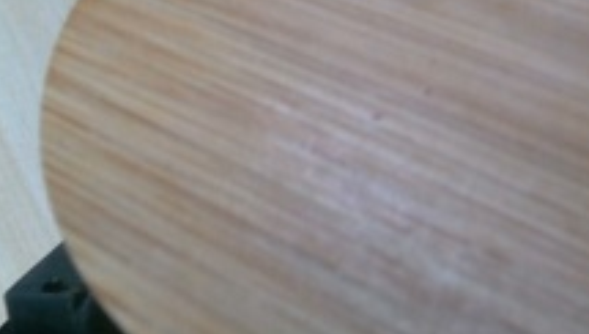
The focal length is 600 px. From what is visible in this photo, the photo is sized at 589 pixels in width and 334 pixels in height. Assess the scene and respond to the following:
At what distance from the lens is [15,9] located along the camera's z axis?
20.1 cm

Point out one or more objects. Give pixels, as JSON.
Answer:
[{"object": "bamboo lid", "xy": [483, 135]}]

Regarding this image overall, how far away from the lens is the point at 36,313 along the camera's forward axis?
70 millimetres

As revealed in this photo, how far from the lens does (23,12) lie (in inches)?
7.86

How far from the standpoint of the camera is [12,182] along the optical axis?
160mm
